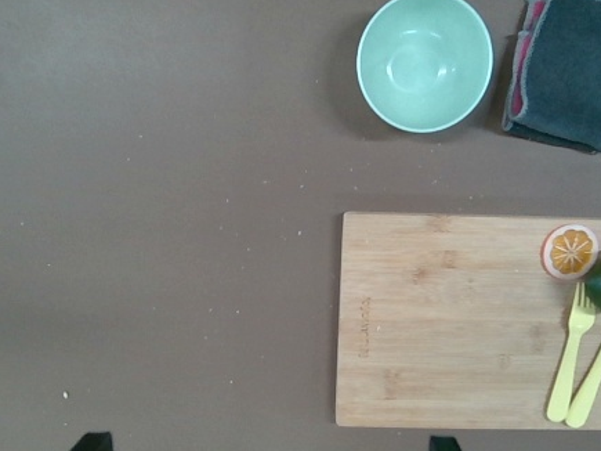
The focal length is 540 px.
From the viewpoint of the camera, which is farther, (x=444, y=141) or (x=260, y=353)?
(x=260, y=353)

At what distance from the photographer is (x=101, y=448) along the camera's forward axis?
0.458 feet

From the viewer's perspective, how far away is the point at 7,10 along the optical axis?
52.9 cm

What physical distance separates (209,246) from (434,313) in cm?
24.7

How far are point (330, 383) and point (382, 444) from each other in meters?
0.096

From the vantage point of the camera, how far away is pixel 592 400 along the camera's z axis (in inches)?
22.25

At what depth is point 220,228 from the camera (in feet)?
1.840

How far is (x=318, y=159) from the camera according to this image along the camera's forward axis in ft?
1.793

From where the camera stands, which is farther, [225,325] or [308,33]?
[225,325]

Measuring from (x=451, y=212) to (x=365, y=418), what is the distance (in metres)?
0.244

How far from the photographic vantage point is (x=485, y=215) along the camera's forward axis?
55.1 centimetres

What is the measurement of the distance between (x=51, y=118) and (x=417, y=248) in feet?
1.288

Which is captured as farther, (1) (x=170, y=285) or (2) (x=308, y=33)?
(1) (x=170, y=285)

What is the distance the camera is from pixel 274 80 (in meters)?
0.535

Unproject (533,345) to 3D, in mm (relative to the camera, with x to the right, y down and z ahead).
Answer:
(251, 129, 561)

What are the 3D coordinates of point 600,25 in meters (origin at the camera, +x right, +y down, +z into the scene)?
(0.282, -0.188, 0.504)

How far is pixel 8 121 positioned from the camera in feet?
1.795

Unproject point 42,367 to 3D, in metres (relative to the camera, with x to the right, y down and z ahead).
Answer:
(-0.289, 0.159, 0.592)

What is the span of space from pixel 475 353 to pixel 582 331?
0.369 feet

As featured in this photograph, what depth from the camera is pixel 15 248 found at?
56.9cm

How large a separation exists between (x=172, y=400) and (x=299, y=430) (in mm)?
148
